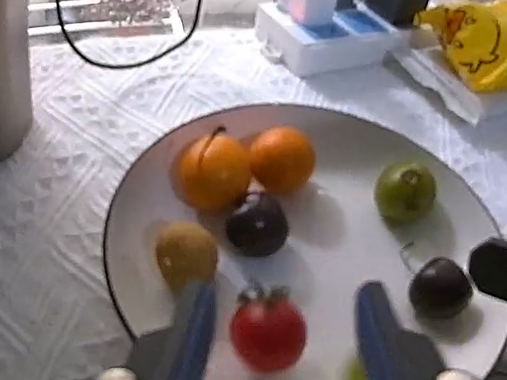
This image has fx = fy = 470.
Want the white round plate located at (338, 138) closer to the image centre? Push it from which side, left or right?
a: left
b: right
Answer:
b
Would turning the camera right reduce the error in centring the white round plate located at (338, 138)?
a: yes
b: no
Answer:
a
